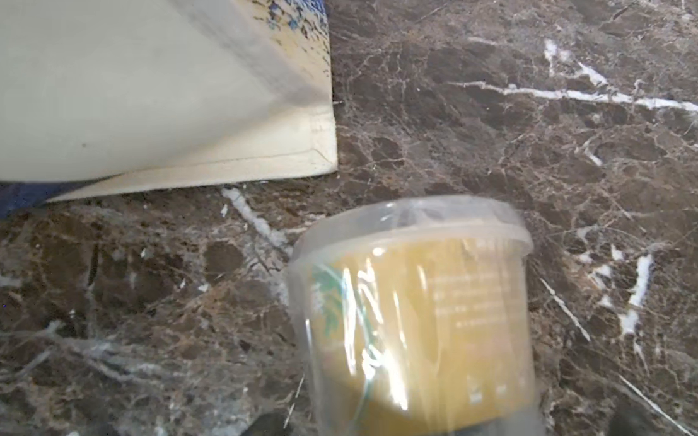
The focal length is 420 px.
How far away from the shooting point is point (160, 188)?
0.691 feet

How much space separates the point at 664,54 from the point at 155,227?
28.8 centimetres

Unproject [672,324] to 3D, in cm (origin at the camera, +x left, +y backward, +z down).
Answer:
(-14.1, -16.2, 4.4)

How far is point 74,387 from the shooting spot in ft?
0.60

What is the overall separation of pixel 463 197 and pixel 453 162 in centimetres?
1.9

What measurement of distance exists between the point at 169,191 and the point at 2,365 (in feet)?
0.26

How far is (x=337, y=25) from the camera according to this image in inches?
9.68

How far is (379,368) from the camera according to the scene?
0.11 metres

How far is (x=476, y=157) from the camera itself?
20.4cm

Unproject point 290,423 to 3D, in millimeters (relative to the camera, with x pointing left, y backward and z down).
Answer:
(19, -167, 69)

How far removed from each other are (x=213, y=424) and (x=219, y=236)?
68 mm

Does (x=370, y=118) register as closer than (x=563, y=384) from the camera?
No

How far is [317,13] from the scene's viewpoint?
23.0cm

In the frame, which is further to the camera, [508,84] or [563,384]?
[508,84]

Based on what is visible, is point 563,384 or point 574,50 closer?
point 563,384

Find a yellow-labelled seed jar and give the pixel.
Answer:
(413, 338)

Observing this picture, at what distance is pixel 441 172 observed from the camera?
20.2 centimetres

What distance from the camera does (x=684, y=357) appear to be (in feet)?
0.51
